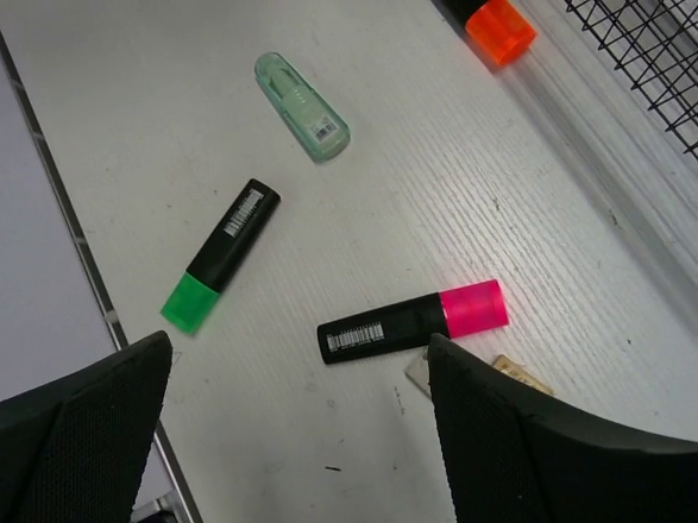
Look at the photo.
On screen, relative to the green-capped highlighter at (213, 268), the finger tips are lower.
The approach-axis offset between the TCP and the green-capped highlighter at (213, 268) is 11.3 cm.
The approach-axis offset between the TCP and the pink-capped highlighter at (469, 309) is 7.0 cm.
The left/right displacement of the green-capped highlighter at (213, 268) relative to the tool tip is 5.9 cm to the left.
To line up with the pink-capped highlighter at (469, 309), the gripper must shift right.
